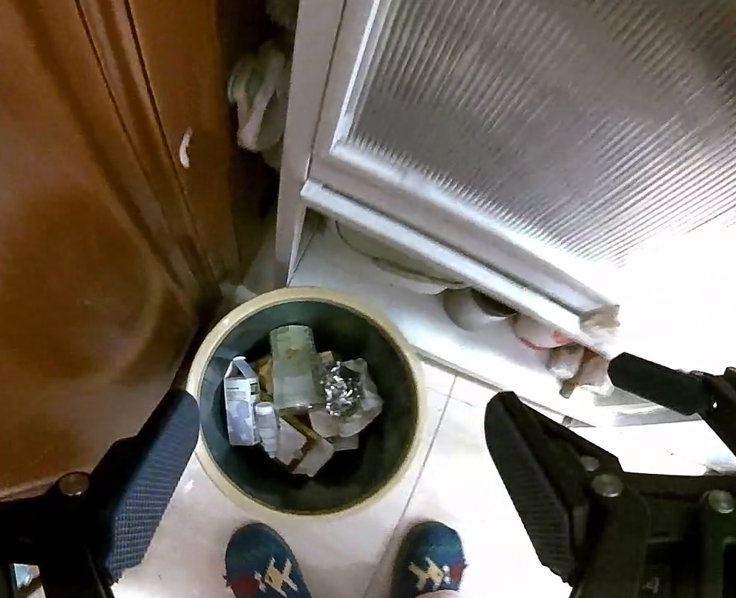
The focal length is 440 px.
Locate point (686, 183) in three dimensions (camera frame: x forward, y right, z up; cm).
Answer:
(18.4, 16.9, 5.9)

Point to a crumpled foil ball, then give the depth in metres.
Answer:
(345, 389), 0.550 metres

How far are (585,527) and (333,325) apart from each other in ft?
1.570

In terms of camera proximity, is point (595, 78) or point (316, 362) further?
point (316, 362)

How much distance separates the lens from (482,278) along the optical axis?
1.096ft

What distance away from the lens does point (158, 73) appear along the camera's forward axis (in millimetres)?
192

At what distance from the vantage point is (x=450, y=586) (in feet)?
1.808

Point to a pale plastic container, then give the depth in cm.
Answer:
(293,362), 57.3 cm

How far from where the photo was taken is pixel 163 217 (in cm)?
29.5

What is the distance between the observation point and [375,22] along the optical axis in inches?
7.34

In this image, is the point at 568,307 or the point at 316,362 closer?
the point at 568,307

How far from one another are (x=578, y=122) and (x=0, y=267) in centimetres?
28.5

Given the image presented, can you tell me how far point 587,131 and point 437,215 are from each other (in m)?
0.130

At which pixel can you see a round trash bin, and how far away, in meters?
(212, 395), 0.530 meters

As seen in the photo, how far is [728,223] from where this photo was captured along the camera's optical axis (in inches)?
7.34

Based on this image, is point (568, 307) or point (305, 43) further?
point (568, 307)

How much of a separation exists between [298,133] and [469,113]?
11.7 cm

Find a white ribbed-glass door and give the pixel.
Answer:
[605, 74]

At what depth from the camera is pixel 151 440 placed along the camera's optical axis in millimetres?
92

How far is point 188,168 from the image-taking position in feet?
0.949

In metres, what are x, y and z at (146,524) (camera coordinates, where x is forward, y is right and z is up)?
(0.083, -0.050, -0.053)
